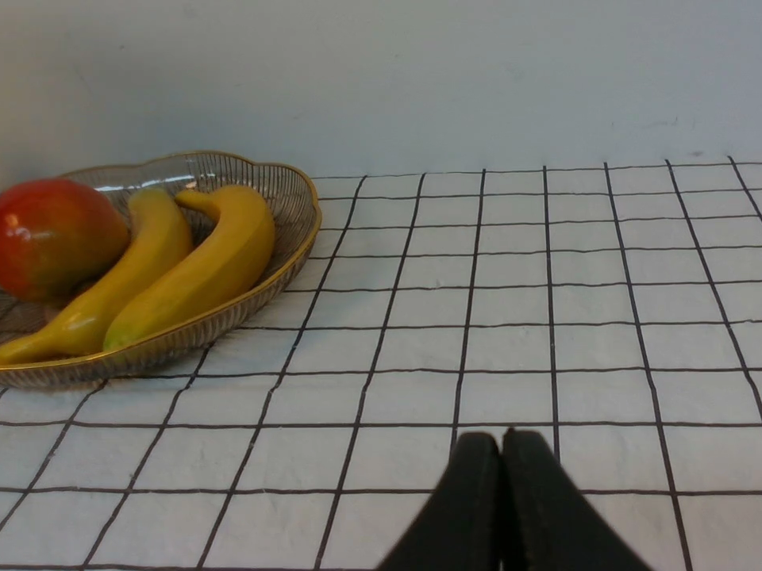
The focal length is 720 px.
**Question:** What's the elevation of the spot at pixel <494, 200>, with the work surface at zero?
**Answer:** Relative to the work surface, the height of the spot at pixel <494, 200> is 0.000 metres.

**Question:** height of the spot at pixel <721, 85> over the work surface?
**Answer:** The spot at pixel <721, 85> is 0.061 metres above the work surface.

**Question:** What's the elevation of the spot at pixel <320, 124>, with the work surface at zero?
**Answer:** The spot at pixel <320, 124> is 0.044 metres above the work surface.

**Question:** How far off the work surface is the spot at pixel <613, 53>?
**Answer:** Relative to the work surface, the height of the spot at pixel <613, 53> is 0.089 metres.

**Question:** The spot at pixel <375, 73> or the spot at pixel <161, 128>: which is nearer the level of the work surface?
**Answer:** Of the spot at pixel <375, 73> and the spot at pixel <161, 128>, the spot at pixel <161, 128> is lower.

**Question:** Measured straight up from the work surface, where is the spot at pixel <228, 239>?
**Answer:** The spot at pixel <228, 239> is 0.030 metres above the work surface.

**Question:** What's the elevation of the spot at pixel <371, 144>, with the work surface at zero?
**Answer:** Measured up from the work surface, the spot at pixel <371, 144> is at 0.025 metres.

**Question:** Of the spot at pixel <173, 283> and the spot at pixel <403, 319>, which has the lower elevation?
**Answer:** Of the spot at pixel <173, 283> and the spot at pixel <403, 319>, the spot at pixel <403, 319> is lower.

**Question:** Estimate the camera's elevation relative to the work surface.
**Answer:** The camera is 0.249 metres above the work surface.

